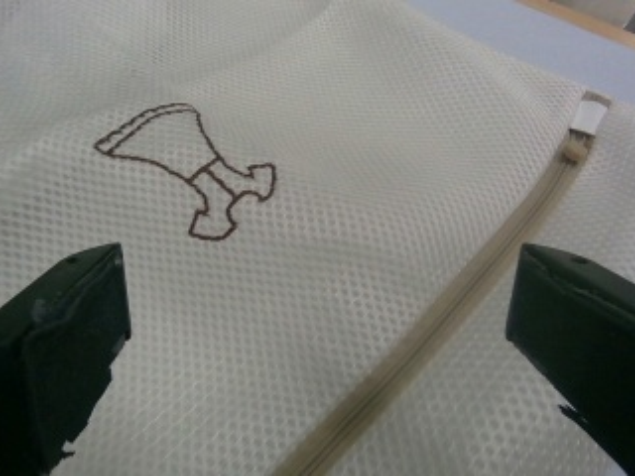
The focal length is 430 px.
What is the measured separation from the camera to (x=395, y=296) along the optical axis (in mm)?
169

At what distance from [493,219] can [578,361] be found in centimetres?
12.7

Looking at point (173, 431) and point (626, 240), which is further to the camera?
point (626, 240)

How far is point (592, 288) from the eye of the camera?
7.6 cm

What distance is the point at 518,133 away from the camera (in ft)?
0.748

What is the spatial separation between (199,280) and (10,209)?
3.15 inches

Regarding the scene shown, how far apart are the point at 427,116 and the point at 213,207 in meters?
0.127

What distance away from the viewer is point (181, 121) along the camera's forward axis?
0.198 metres

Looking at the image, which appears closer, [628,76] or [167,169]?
[167,169]

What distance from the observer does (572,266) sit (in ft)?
0.269

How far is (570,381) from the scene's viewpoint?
3.18 inches

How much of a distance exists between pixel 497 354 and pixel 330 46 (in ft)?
0.632

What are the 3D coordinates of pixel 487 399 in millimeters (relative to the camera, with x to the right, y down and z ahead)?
(58, 56, 154)

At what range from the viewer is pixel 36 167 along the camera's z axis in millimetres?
168

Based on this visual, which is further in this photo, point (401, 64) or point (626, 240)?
point (401, 64)

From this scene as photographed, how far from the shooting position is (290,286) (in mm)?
164

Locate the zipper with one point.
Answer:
(457,298)

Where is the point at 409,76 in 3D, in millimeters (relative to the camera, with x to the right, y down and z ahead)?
(52, -92, 250)
